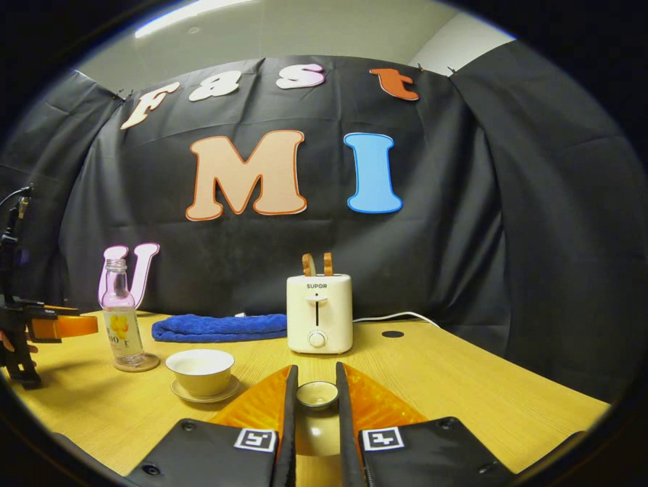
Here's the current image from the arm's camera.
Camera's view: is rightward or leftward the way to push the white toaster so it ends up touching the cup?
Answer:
leftward
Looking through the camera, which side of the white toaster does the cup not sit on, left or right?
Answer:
right
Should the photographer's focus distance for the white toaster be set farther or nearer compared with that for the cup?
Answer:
farther
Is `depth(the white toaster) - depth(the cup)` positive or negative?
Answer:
positive
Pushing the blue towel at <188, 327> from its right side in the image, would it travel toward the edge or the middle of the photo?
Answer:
the edge
